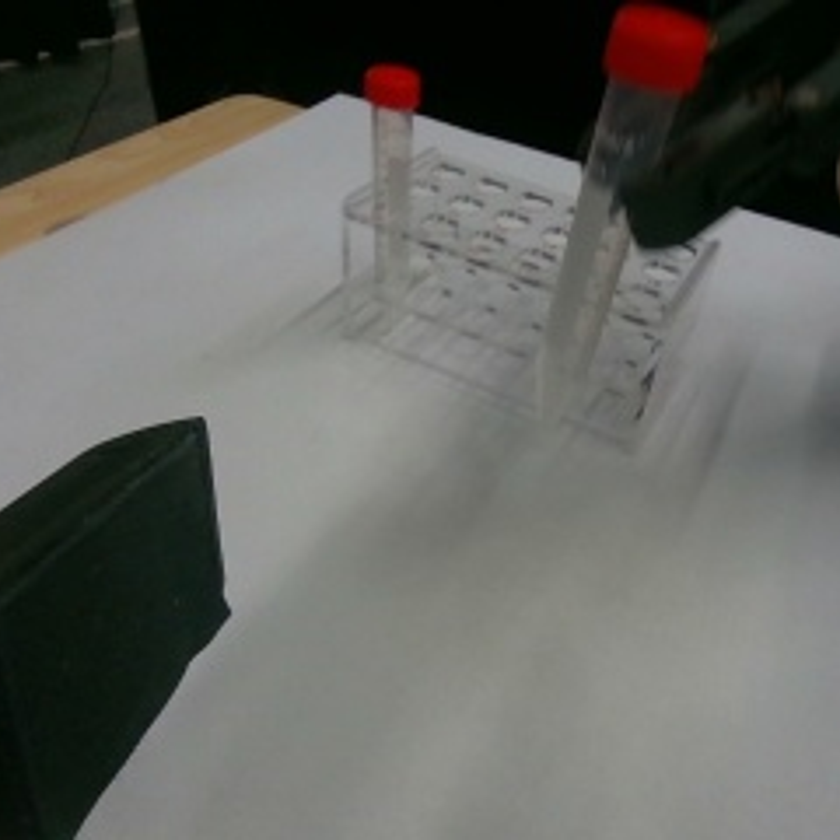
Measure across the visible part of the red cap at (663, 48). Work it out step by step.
Physical span ≈ 2.1 cm
Endpoints: (610, 35), (705, 59)
Span in pixels = √((705 − 610)² + (59 − 35)²) = 98 px
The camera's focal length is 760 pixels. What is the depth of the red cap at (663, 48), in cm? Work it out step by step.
Distance = focal length × physical span / span in pixels = 760 × 2.1 / 98 = 16.3 cm
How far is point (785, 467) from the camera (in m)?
0.348
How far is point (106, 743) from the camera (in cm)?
6.9
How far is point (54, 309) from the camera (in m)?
0.367
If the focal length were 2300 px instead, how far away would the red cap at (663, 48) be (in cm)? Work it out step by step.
Distance = focal length × physical span / span in pixels = 2300 × 2.1 / 98 = 49.3 cm
